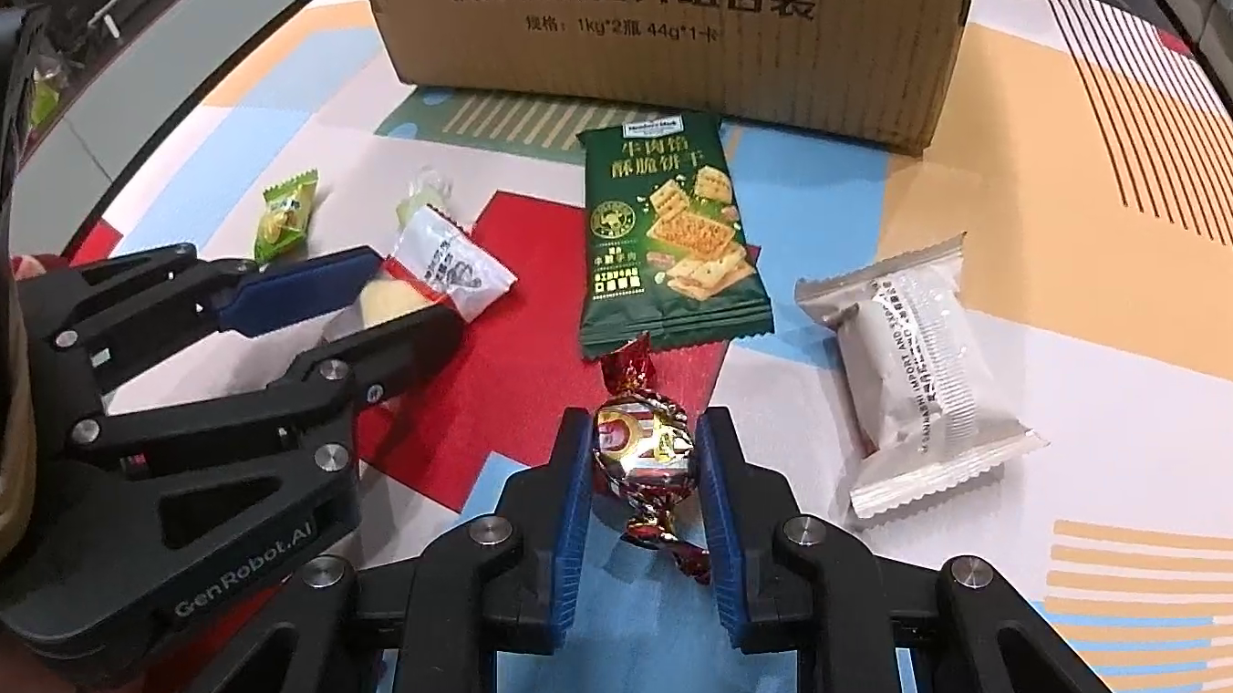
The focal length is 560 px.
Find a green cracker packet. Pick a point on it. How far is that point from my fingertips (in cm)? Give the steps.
Where the fingertips would meet: pixel (649, 427), depth ≈ 12.9 cm
Green cracker packet: pixel (669, 267), depth ≈ 15.8 cm
Forward = object depth − fingertip depth = 15.8 − 12.9 = 2.9 cm
Right of the fingertips ≈ 0.6 cm
Down from the fingertips ≈ -3.8 cm
Total distance = √(forward² + right² + down²) = √(2.9² + 0.6² + (-3.8)²) = 4.8 cm
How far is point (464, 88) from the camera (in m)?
0.244
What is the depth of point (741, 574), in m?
0.070
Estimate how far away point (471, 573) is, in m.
0.066
